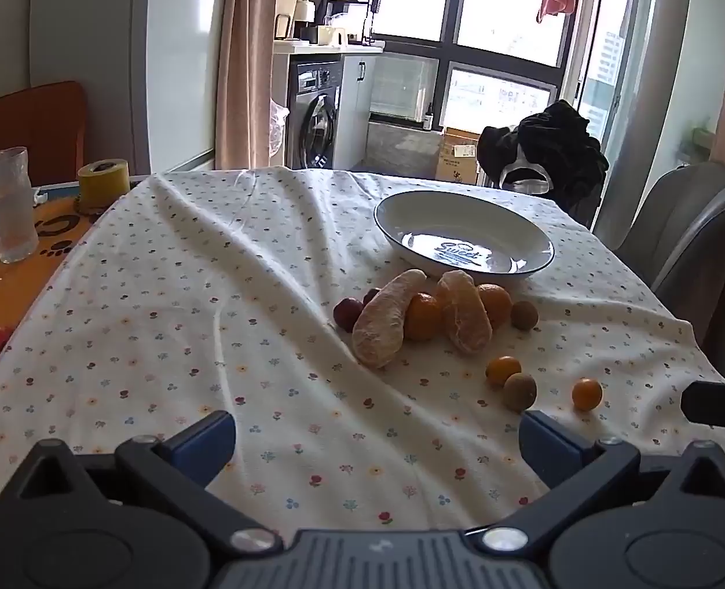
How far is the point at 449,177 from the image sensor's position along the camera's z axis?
2600 millimetres

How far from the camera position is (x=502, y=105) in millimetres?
2694

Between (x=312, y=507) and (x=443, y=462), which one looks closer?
(x=312, y=507)

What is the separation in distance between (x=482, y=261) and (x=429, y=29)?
2.746 meters

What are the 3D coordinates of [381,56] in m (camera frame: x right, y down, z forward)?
(0.117, -1.668, 2.689)

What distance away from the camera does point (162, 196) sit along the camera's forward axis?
1.761 ft

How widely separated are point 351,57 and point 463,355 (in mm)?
2314

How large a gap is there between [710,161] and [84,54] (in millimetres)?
1873

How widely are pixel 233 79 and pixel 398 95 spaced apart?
1922 mm

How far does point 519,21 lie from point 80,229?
285.7cm

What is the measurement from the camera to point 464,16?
238.2 cm

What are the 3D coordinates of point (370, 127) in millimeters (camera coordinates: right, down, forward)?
(48, -1187, 2908)

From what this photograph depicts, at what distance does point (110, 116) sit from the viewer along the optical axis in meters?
0.929

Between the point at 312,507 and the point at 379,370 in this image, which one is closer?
the point at 312,507

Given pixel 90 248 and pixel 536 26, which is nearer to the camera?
pixel 90 248

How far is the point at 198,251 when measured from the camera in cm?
43.3

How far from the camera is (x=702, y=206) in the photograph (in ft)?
3.058

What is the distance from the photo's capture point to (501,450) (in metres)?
0.261

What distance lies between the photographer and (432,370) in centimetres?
32.4

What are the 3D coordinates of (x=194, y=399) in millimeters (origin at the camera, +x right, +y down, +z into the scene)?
(-115, 71, 272)

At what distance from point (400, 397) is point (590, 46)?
7.913ft

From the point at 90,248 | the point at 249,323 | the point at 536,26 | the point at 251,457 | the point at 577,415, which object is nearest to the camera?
the point at 251,457

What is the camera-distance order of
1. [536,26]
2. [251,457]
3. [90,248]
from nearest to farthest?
[251,457] → [90,248] → [536,26]
